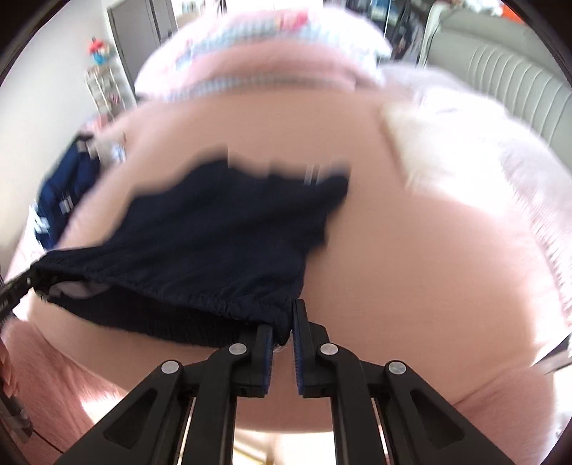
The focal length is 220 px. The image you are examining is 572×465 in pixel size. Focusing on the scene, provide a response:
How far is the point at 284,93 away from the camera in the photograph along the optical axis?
57.2cm

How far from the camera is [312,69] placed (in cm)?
55.0

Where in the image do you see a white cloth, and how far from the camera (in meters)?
(436, 143), 0.297 meters

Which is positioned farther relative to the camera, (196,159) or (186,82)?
(186,82)

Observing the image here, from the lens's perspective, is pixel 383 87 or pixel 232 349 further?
pixel 383 87

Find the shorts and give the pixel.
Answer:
[222,233]

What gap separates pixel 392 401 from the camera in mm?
52

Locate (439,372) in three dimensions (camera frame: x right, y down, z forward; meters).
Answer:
(0.150, 0.123, 0.153)

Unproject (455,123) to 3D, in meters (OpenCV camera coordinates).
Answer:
(0.451, -0.332, 0.390)

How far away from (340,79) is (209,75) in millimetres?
470

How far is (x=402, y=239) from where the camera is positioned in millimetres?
242

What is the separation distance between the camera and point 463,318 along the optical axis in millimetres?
177

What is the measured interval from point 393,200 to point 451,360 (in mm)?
217

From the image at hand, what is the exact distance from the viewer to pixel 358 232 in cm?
25.3

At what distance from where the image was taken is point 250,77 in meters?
0.616

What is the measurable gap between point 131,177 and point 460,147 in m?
0.700

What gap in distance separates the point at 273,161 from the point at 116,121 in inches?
50.46

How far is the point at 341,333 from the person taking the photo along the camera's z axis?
0.631 ft

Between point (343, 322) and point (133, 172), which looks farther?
point (133, 172)
